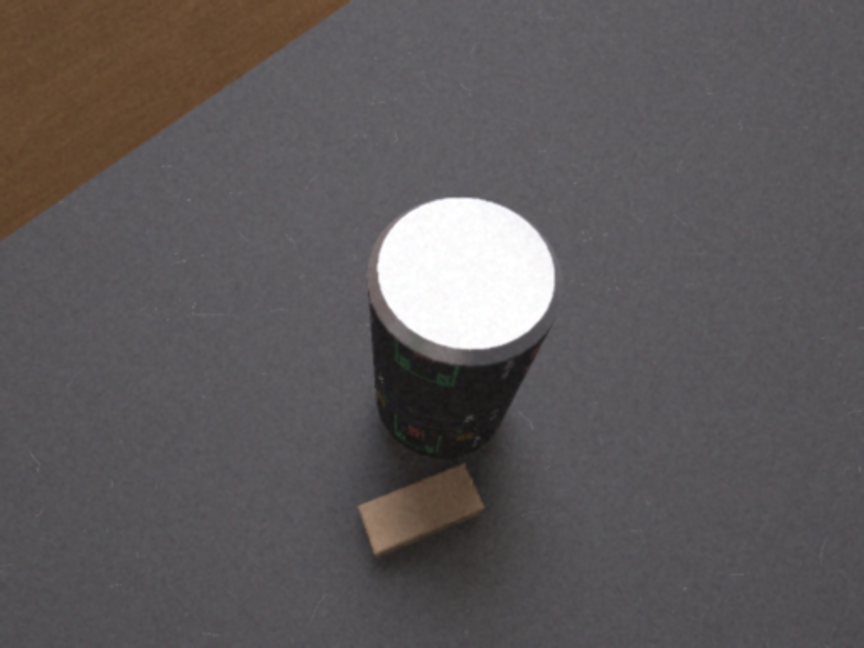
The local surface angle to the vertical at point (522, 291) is 90°.
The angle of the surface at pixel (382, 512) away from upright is 90°.
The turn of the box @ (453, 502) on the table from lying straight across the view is 23°.
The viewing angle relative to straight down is 27°.
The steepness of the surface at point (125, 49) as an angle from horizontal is 90°.
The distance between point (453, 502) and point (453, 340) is 4.3 inches.
